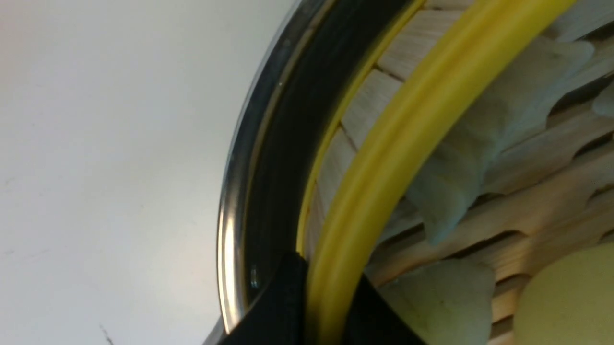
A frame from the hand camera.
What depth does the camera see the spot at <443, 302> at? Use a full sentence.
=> The range from the camera to the spot at <443, 302> is 13.0 cm.
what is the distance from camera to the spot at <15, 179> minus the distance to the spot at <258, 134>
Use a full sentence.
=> From the camera, the spot at <15, 179> is more distant than the spot at <258, 134> by 4.3 cm.
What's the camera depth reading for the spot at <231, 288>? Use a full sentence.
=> In this image, the depth of the spot at <231, 288> is roughly 13.9 cm.
